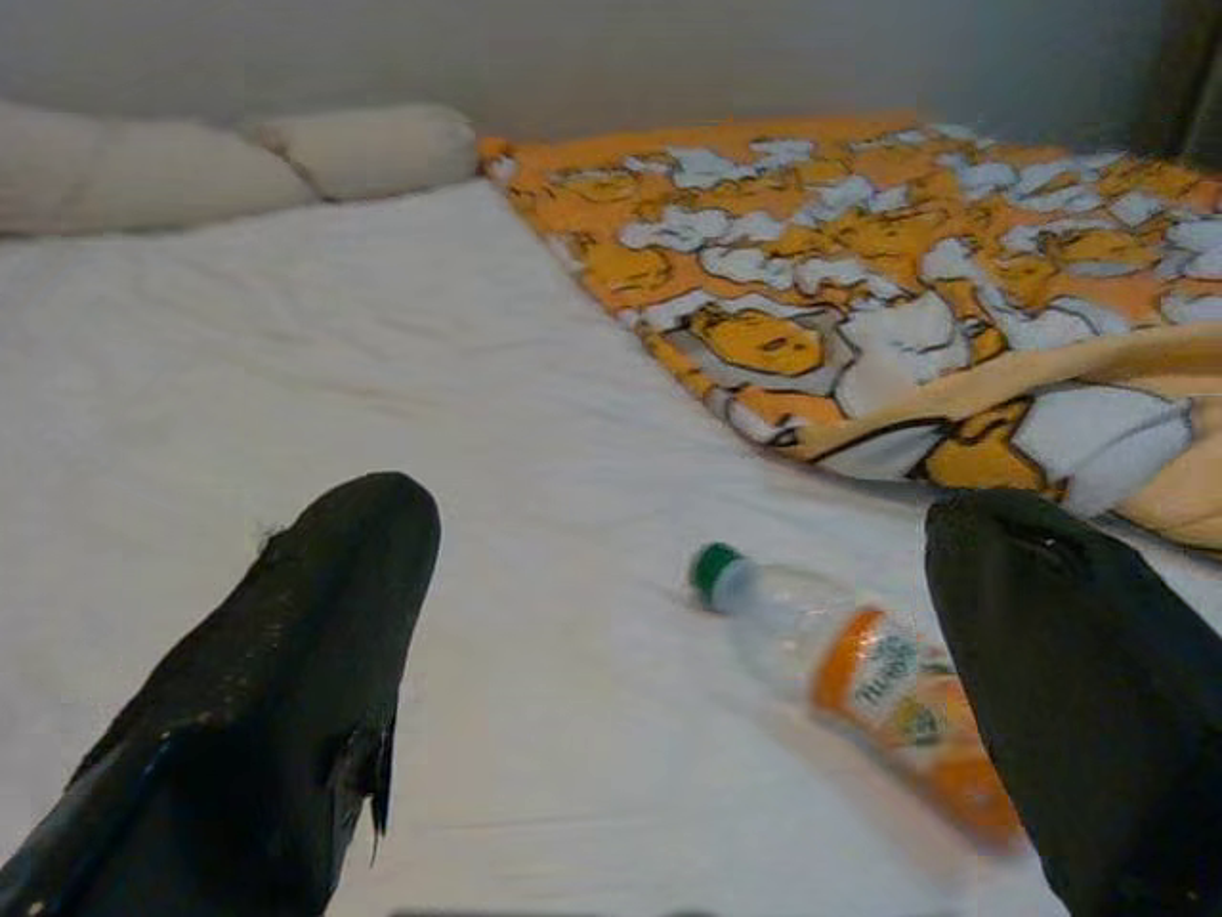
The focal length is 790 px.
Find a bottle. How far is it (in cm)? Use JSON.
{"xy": [829, 654], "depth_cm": 35.9}
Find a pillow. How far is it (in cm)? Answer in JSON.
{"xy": [79, 172], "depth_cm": 96.8}
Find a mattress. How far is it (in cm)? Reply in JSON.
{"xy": [596, 765], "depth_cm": 35.7}
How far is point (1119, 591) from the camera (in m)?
0.072
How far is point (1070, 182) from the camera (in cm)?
107.5
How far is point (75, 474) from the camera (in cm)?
56.0
